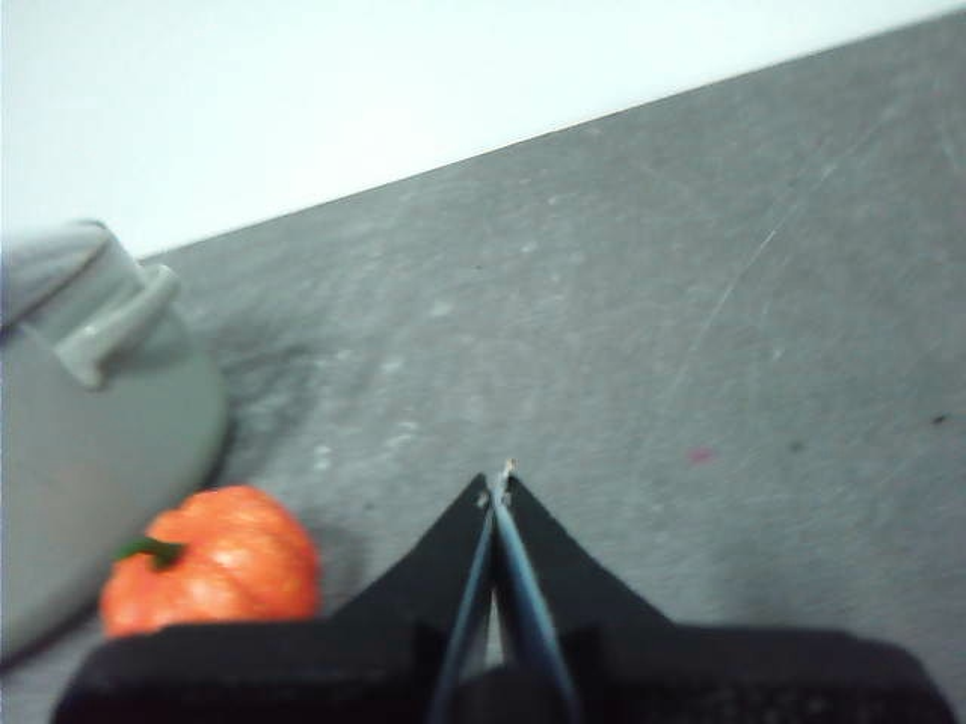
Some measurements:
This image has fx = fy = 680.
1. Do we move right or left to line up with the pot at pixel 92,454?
left
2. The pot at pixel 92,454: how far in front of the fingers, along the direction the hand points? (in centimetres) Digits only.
16.1
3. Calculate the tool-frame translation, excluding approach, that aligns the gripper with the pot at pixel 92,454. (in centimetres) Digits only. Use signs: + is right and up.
(-18.3, -8.1)
